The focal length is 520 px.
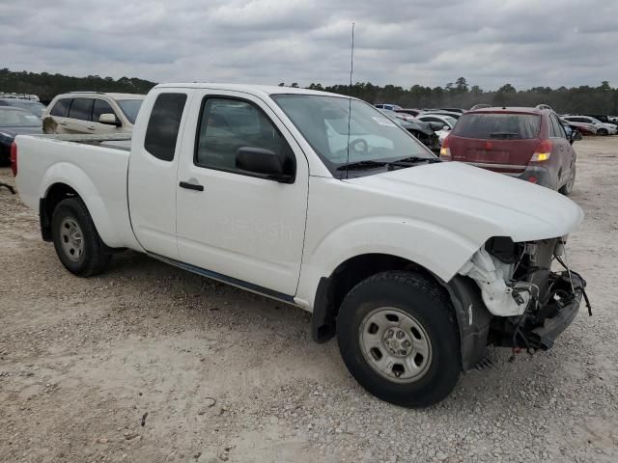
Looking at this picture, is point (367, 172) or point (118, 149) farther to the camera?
point (118, 149)

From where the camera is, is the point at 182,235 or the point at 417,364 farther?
the point at 182,235

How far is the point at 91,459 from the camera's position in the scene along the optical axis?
2.66m

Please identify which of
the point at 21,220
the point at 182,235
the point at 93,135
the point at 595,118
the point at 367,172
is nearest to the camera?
the point at 367,172

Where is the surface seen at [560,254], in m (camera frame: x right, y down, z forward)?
(1.72, 0.16, 3.58)

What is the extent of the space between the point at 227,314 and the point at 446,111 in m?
33.2

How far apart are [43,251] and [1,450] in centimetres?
374

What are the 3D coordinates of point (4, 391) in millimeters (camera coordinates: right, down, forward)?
(-1877, 985, 3225)

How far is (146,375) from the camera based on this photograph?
344cm

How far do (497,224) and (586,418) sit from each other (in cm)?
139

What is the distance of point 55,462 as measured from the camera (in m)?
2.63

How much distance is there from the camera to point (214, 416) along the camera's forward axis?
304 cm

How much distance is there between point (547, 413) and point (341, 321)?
135cm

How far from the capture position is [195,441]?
282cm

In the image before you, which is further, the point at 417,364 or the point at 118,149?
the point at 118,149

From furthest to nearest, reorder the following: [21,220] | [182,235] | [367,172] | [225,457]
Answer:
[21,220] > [182,235] > [367,172] > [225,457]

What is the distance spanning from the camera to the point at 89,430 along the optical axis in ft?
9.43

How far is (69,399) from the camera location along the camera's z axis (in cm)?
314

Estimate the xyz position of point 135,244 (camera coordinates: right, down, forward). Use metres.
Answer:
(-1.51, 0.11, 4.56)

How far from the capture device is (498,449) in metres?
2.80

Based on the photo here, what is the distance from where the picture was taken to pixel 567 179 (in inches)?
371

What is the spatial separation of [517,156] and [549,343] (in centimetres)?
542

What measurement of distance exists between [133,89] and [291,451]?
16352 millimetres
